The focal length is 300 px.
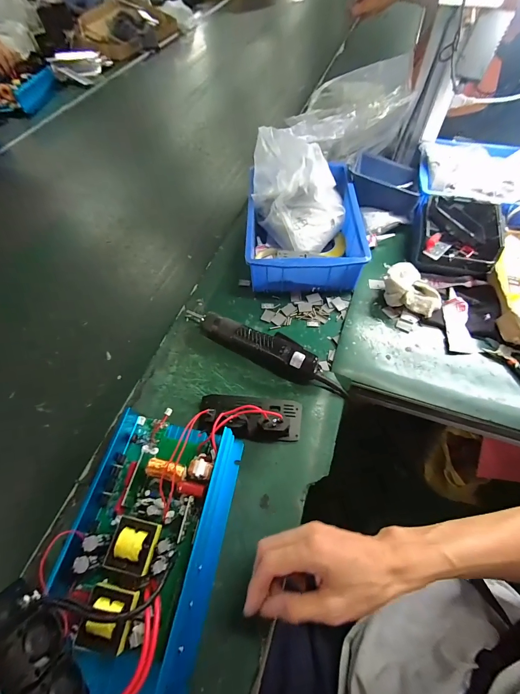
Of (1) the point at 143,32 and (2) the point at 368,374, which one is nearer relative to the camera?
(2) the point at 368,374

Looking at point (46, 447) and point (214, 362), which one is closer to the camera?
point (214, 362)

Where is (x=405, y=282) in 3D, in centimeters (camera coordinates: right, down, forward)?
(23.9, -10.6, 49.7)

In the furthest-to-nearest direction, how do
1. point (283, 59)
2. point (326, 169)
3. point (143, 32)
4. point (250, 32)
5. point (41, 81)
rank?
point (283, 59), point (250, 32), point (143, 32), point (41, 81), point (326, 169)

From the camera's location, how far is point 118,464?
0.382 metres

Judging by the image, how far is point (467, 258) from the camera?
512 mm

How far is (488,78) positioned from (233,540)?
122.0 centimetres

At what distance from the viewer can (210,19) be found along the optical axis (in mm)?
1655

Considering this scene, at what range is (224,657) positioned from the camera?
306 millimetres

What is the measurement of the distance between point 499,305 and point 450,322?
7.7 centimetres

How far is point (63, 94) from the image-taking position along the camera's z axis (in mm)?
1061

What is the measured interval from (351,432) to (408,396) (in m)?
0.684

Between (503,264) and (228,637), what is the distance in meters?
0.640

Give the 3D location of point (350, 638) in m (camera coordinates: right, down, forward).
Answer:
(0.112, 0.361, 0.376)

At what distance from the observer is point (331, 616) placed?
248 millimetres

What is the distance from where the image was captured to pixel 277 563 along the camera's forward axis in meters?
0.268

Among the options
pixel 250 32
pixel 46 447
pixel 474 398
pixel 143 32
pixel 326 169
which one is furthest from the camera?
pixel 250 32

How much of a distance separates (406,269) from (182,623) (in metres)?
0.552

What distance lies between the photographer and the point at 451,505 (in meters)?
0.946

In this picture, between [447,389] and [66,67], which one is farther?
[66,67]

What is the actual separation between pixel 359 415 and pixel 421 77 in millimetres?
917

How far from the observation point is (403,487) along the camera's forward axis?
3.305 ft

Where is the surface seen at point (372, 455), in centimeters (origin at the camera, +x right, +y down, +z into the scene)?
(39.2, 37.9, 105.6)
